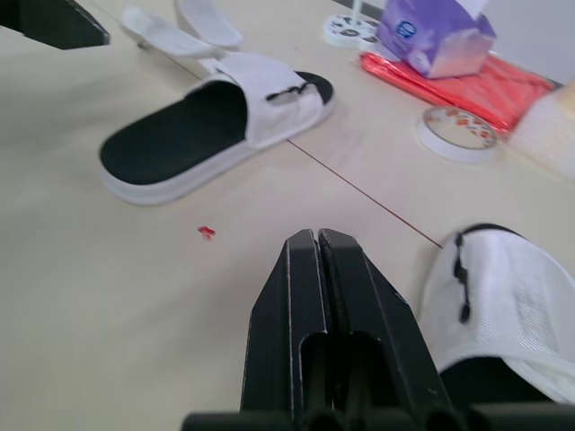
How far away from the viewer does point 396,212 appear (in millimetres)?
315

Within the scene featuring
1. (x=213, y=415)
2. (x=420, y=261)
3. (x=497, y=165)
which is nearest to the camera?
(x=213, y=415)

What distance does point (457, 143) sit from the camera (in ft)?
1.295

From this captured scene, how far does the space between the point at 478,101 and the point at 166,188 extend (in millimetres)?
388

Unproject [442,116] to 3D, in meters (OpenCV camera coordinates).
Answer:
(0.189, -0.128, 0.422)

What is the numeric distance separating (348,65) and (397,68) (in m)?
0.076

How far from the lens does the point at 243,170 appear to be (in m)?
0.318

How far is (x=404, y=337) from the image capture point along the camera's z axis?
0.204 ft

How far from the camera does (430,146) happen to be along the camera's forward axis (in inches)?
15.32

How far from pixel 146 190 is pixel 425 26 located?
0.387 metres

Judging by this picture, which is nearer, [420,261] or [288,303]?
[288,303]

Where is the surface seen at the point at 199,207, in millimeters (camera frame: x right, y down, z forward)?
(-72, -10, 285)

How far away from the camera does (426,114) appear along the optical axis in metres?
0.409

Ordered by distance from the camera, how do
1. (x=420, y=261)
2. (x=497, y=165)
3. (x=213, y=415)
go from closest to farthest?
(x=213, y=415), (x=420, y=261), (x=497, y=165)

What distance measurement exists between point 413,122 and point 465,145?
68 millimetres

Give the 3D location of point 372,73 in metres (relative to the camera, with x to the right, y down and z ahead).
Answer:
(0.118, -0.207, 0.483)

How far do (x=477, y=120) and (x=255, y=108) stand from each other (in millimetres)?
279

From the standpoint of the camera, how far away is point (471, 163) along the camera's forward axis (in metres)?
0.384

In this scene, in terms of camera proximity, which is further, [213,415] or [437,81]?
[437,81]

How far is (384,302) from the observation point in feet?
0.223

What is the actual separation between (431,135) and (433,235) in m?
0.140

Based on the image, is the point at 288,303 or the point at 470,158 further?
the point at 470,158

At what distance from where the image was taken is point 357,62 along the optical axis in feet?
1.683
